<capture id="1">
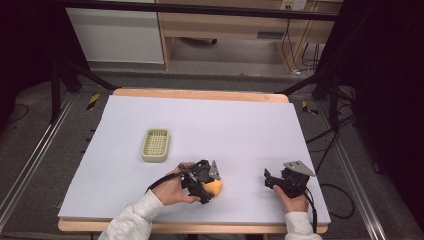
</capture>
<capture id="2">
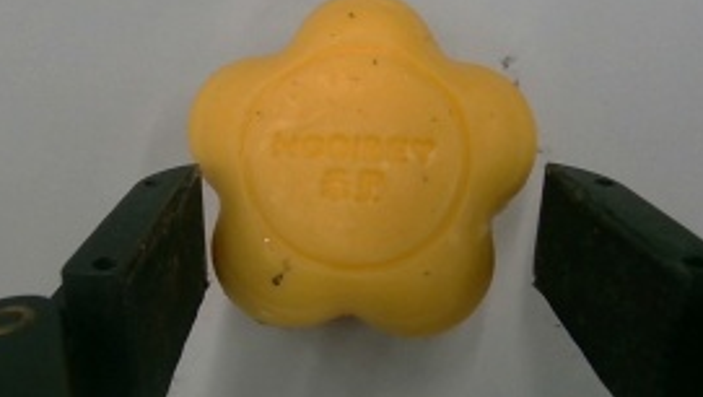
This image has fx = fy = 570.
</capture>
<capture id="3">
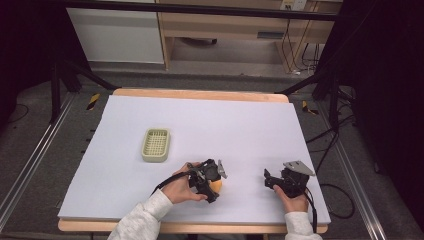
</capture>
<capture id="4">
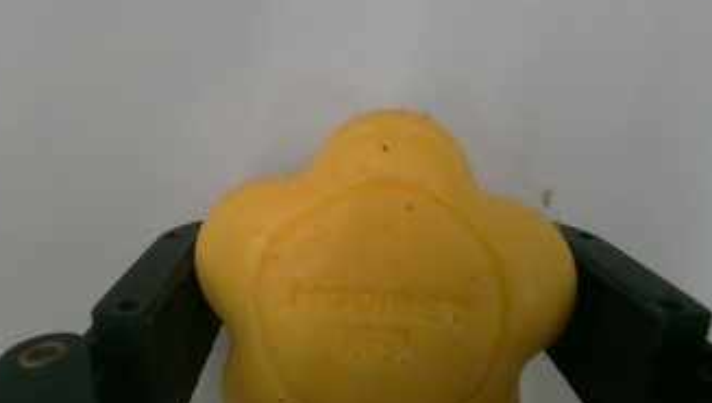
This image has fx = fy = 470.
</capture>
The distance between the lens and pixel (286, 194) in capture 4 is 0.070 meters.
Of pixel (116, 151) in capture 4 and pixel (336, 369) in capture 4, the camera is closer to pixel (336, 369) in capture 4.
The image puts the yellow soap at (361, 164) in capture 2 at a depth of 0.096 meters.
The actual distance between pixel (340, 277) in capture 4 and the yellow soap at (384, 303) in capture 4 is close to 0.007 meters.
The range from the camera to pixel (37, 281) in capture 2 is 0.130 meters.
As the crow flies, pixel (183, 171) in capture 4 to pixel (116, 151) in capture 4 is 0.017 meters.
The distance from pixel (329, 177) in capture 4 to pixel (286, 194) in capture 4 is 0.007 meters.
